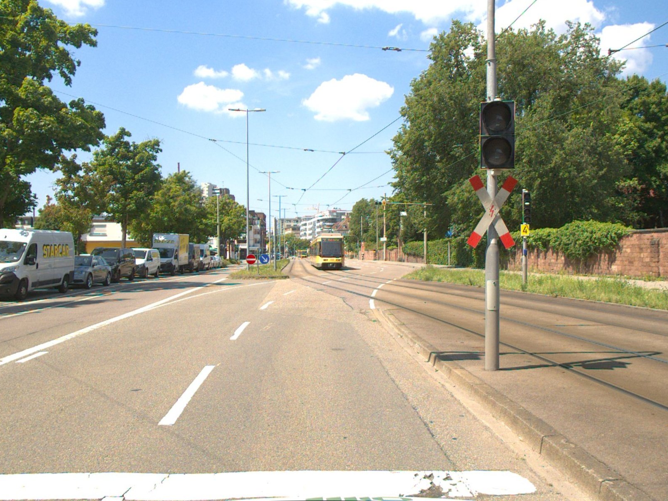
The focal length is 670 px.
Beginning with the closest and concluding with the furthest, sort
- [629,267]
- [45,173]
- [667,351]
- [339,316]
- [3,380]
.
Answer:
[3,380], [667,351], [339,316], [629,267], [45,173]

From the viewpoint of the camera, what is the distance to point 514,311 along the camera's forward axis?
15.8 metres

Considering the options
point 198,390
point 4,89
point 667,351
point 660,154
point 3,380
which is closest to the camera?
point 198,390

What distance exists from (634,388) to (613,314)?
339 inches

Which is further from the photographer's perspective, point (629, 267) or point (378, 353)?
point (629, 267)

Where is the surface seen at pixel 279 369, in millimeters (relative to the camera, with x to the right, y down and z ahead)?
(-704, 1476, 8801)

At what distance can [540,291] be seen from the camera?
22126 mm

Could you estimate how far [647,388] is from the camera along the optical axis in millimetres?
6797

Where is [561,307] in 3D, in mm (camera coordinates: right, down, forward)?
(5716, 1366, 17020)

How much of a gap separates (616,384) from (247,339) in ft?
21.2

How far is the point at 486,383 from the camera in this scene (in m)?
7.17

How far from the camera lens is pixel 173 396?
7064 millimetres

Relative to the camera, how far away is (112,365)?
9.15 meters

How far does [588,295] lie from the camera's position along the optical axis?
19057 mm

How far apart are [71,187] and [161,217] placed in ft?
63.7

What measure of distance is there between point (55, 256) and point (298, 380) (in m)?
21.8

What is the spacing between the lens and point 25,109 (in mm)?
28097

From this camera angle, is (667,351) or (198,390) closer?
(198,390)

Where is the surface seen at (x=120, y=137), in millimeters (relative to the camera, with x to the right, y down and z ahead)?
(-15609, -7837, 48900)

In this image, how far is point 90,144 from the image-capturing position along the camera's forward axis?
2676 centimetres

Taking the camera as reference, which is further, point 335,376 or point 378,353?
point 378,353

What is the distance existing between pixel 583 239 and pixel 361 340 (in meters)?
24.7

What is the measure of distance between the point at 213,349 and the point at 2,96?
2147 centimetres
